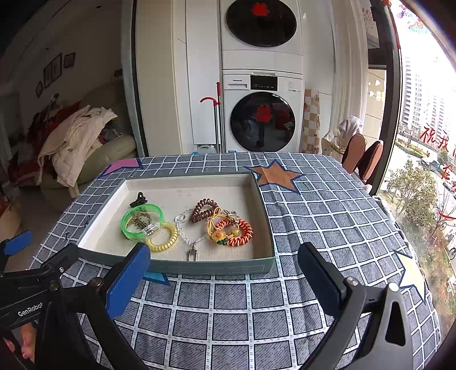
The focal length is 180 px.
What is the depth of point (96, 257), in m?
0.196
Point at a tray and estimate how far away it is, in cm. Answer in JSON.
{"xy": [103, 243], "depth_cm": 24.3}
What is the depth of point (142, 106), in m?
0.954
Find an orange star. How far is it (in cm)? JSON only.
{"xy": [274, 174], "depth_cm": 41.6}
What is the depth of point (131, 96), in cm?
92.5
